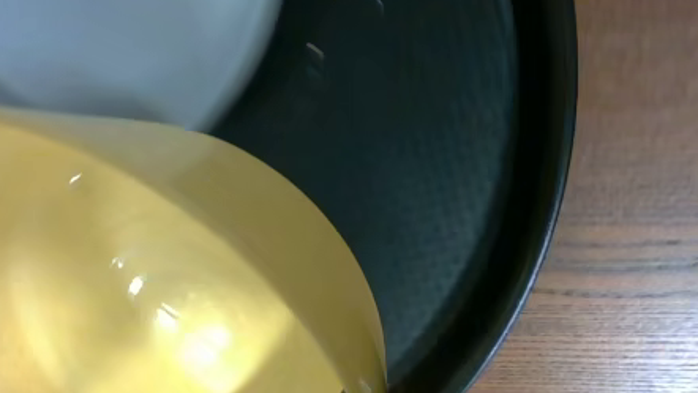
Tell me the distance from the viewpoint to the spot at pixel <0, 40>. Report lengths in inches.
Approximately 8.7 inches
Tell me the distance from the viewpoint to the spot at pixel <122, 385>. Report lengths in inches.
Approximately 4.9 inches
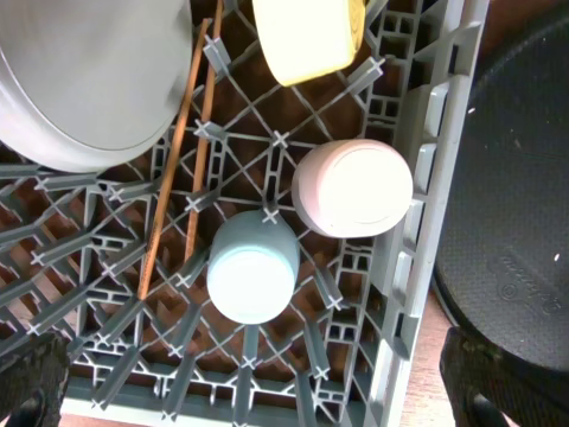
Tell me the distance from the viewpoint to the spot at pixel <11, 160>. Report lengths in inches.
Approximately 13.0 inches
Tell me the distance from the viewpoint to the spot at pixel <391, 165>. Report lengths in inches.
Approximately 9.0 inches
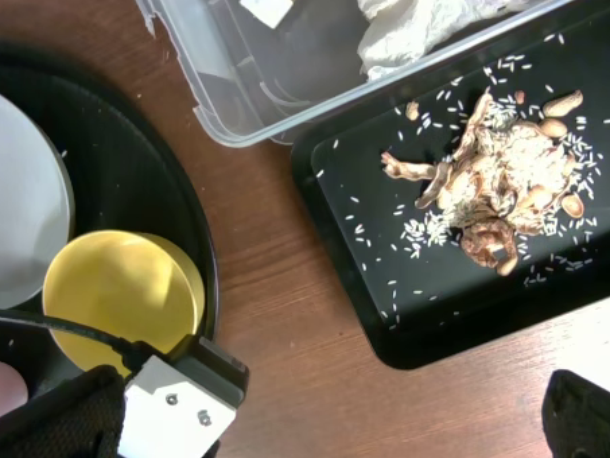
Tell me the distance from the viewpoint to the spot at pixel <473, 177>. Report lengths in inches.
Approximately 12.1 inches
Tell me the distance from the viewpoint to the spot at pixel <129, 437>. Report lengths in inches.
Approximately 8.7 inches
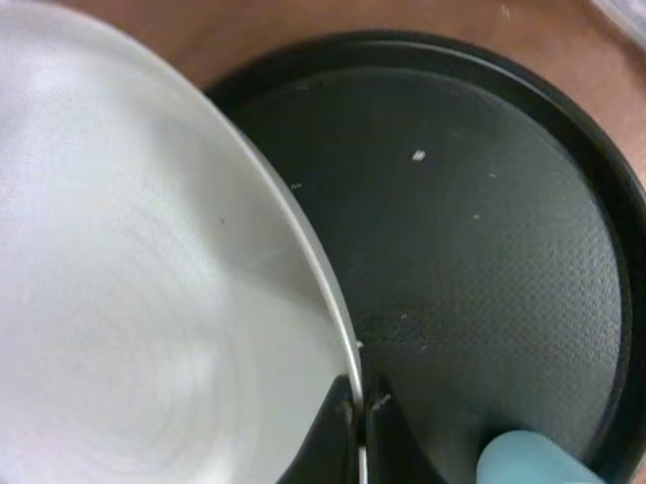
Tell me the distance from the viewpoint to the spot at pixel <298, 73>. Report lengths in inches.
Approximately 11.1 inches
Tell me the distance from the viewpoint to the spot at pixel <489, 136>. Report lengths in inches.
Approximately 10.8 inches
